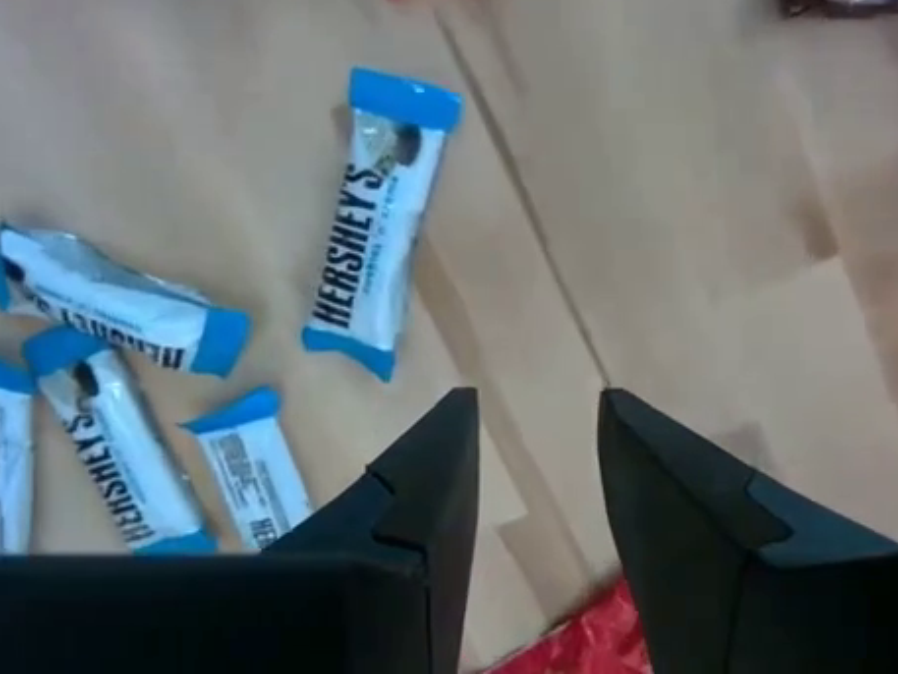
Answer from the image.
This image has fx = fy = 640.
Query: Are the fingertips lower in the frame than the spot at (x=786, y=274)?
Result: Yes.
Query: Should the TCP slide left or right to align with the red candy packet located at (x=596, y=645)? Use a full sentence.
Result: Aligning the TCP with the red candy packet located at (x=596, y=645) requires a shift to the right.
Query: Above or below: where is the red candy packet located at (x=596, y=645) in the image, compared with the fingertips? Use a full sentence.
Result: The red candy packet located at (x=596, y=645) appears below the fingertips in the image.
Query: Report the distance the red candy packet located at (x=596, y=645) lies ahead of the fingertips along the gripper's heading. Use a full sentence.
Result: Depth-wise, along the approach, the red candy packet located at (x=596, y=645) lies in front of the fingers by 79 millimetres.
